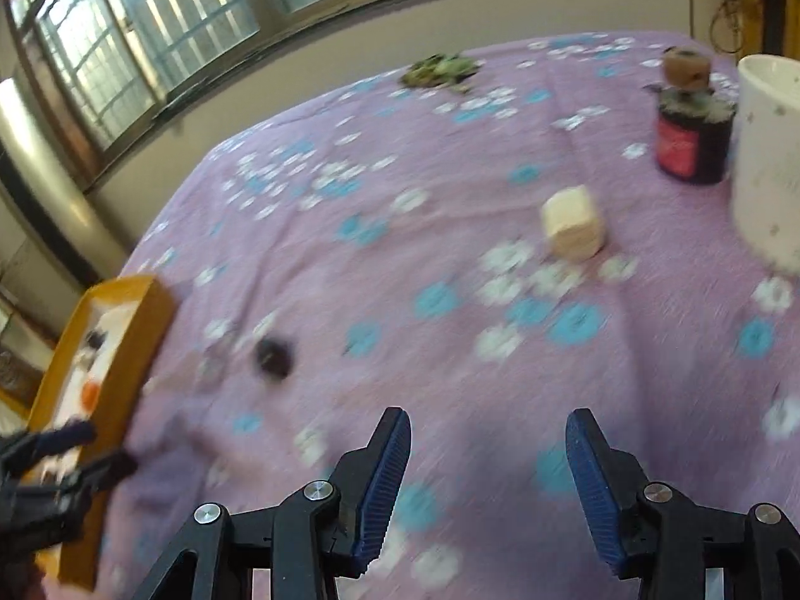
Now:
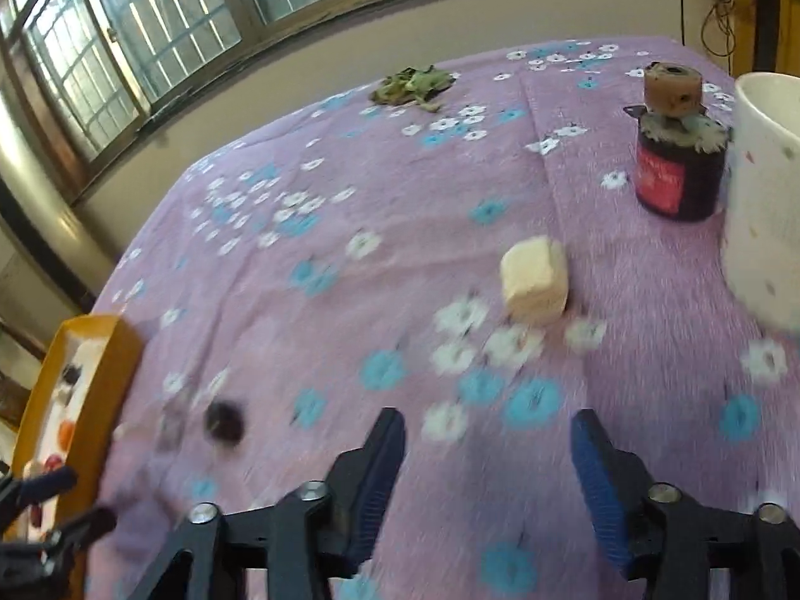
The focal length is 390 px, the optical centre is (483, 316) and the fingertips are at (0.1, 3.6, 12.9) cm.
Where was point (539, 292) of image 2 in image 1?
[579, 230]
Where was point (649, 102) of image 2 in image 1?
[665, 80]
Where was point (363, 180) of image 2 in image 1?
[402, 150]
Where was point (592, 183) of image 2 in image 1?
[615, 153]
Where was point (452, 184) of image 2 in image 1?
[488, 154]
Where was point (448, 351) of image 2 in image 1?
[496, 285]
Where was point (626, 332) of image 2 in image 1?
[653, 269]
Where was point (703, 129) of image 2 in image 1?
[712, 105]
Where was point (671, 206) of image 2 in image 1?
[688, 170]
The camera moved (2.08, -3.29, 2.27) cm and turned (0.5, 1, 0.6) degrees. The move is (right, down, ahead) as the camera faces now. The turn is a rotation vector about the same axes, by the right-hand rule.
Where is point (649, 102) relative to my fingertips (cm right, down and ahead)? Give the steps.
Same point in image 1: (665, 80)
Lens distortion: too large to triangulate
Estimated depth ≈ 17.4 cm
Right of the camera ≈ 9.0 cm
Down from the camera ≈ -11.6 cm
Offset = (right, down, depth) − fingertips = (9.0, -11.6, 17.4) − (0.1, 3.6, 12.9) = (8.9, -15.2, 4.5) cm
If I closed now, would that point be between the fingertips? no
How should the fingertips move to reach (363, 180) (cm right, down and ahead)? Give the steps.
Same point in image 1: (402, 150)
Lens distortion: too large to triangulate
Estimated depth ≈ 31.9 cm
Right of the camera ≈ -10.6 cm
Down from the camera ≈ -12.0 cm
Offset = (right, down, depth) − fingertips = (-10.6, -12.0, 31.9) − (0.1, 3.6, 12.9) = (-10.7, -15.6, 19.0) cm
If I closed now, would that point be between the fingertips? no
